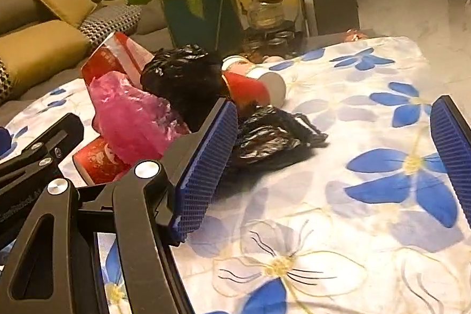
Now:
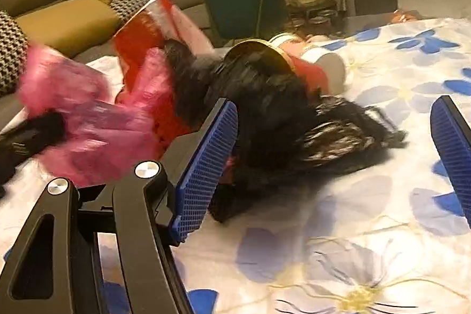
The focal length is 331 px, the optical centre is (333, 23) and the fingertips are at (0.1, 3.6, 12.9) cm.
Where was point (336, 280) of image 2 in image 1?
[264, 252]
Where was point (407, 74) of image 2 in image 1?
[339, 89]
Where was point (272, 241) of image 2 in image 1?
[218, 225]
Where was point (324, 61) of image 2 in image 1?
[266, 80]
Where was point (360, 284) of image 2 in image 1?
[282, 254]
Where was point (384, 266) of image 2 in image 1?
[300, 240]
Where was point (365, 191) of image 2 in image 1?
[291, 183]
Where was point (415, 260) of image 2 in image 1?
[325, 236]
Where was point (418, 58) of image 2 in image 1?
[352, 75]
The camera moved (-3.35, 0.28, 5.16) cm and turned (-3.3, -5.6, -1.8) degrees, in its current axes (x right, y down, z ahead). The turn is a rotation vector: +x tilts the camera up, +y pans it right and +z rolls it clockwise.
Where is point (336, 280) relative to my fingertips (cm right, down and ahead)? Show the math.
Match in image 1: (264, 252)
Lens distortion: too large to triangulate
Depth ~ 13.4 cm
Right of the camera ~ 0.1 cm
Down from the camera ~ 13.4 cm
Offset = (right, down, depth) - fingertips = (0.1, 13.4, 13.4) - (0.1, 3.6, 12.9) = (0.0, 9.8, 0.5) cm
Between the fingers? no
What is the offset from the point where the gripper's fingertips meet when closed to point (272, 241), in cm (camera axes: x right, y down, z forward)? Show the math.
Match in image 1: (218, 225)
Lens distortion: too large to triangulate
Depth ~ 16.9 cm
Right of the camera ~ -3.8 cm
Down from the camera ~ 13.4 cm
Offset = (right, down, depth) - fingertips = (-3.8, 13.4, 16.9) - (0.1, 3.6, 12.9) = (-3.9, 9.8, 4.0) cm
Between the fingers? no
